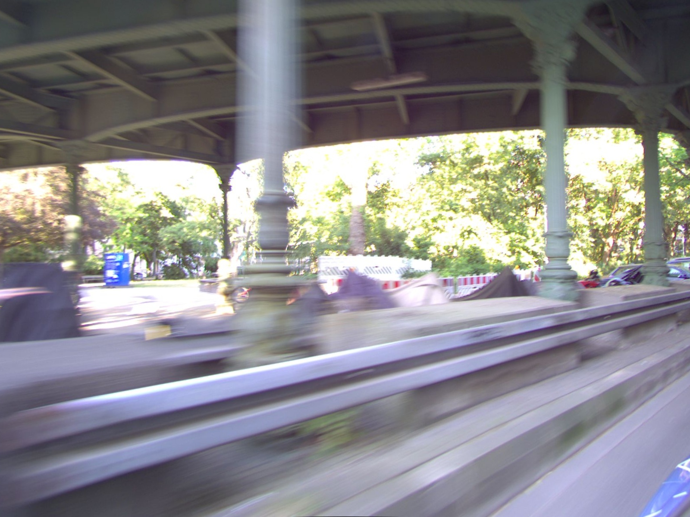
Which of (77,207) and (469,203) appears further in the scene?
(469,203)

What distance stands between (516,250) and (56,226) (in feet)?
97.9

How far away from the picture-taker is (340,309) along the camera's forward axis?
16.8ft

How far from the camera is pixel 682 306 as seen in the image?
6.97 metres

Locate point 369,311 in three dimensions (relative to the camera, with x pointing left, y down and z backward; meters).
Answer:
(-0.34, 0.68, -5.80)

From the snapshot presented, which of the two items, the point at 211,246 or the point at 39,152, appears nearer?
the point at 39,152

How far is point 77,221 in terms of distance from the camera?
37.0ft

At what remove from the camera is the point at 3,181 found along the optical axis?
25.0m

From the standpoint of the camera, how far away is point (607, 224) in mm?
38144

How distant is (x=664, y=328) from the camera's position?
666 cm

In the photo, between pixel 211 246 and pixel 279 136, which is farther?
pixel 211 246

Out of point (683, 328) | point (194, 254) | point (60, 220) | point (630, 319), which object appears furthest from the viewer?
point (194, 254)

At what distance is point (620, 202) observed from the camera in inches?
1502

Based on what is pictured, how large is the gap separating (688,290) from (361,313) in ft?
19.2

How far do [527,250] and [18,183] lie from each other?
97.3 ft

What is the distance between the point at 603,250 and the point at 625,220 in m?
3.15

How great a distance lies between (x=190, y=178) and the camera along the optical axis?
49086mm

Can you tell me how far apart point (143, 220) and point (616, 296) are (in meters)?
50.1

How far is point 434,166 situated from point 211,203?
86.8 feet

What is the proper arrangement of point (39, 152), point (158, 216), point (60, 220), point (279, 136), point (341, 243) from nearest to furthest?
point (279, 136)
point (39, 152)
point (341, 243)
point (60, 220)
point (158, 216)

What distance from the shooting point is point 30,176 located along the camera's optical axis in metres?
24.6

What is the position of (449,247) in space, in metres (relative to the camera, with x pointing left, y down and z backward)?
(-5.82, -0.62, -23.84)

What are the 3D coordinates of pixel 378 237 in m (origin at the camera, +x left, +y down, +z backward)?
(-1.65, -1.00, -20.85)
